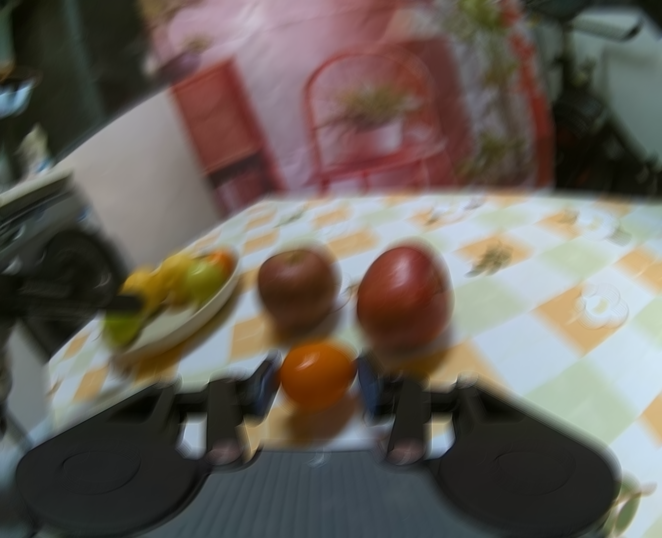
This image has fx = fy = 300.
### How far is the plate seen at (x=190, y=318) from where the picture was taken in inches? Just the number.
10.3

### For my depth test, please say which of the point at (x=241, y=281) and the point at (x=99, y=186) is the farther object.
point at (x=99, y=186)

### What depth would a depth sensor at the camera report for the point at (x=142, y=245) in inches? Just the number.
47.8

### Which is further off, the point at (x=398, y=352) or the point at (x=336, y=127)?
point at (x=336, y=127)

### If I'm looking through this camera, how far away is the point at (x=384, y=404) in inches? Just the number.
3.8

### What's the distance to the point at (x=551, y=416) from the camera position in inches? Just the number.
4.4

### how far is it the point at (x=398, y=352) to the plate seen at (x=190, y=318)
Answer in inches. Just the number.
7.1

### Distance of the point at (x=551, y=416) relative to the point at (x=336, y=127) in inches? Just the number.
34.4

